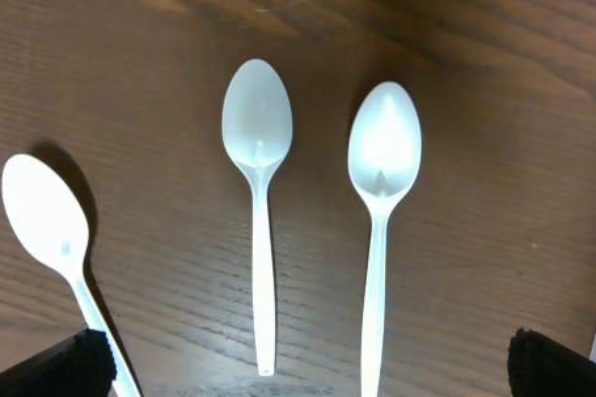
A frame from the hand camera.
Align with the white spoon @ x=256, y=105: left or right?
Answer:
Left
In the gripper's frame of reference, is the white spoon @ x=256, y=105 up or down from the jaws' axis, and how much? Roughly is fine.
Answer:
0.02 m up
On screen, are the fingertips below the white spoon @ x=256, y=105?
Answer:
Yes
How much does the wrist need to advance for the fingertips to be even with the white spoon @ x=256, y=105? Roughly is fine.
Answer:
0.15 m
